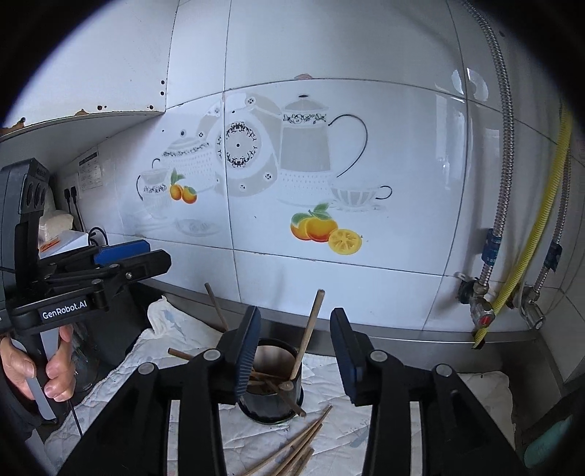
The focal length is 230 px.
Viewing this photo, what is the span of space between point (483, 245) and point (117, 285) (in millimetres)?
414

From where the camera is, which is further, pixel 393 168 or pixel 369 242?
pixel 369 242

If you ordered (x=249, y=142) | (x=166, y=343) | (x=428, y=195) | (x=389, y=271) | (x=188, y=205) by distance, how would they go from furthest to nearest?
(x=166, y=343)
(x=188, y=205)
(x=389, y=271)
(x=249, y=142)
(x=428, y=195)

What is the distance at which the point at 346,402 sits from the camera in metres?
0.318

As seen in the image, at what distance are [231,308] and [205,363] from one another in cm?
33.5

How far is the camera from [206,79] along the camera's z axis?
24.6cm

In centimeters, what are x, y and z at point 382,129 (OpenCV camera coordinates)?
(10.7, -14.8, 22.6)

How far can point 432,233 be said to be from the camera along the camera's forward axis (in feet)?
0.852

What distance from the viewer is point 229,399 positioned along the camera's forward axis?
0.218ft

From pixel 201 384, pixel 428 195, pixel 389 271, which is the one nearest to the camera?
pixel 201 384

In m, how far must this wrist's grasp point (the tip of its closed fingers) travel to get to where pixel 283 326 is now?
0.249

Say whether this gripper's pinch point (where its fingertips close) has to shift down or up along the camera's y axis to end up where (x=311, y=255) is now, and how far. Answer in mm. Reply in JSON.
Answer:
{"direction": "up", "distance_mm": 32}

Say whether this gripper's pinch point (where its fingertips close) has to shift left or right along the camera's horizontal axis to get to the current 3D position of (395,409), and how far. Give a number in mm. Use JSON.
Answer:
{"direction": "right", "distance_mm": 29}

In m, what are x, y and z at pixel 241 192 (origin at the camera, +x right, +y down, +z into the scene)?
(-0.076, -0.087, 0.313)

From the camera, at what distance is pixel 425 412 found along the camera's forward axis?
55mm

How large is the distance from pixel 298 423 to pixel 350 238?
0.303 metres

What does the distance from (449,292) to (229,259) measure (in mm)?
365

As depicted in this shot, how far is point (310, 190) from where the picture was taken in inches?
11.19

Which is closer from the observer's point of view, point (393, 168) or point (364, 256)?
point (393, 168)

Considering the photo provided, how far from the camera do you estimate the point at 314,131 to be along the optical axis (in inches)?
9.85

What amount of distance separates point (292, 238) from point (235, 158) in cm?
14.2

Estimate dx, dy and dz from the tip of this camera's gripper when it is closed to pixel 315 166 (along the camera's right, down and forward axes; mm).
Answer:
(26, -146, 140)

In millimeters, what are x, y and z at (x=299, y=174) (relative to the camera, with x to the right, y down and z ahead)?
(7, -101, 280)

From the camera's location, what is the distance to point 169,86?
0.855 ft

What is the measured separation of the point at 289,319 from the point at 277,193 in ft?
0.675

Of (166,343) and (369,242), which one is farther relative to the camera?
(166,343)

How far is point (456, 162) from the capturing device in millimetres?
212
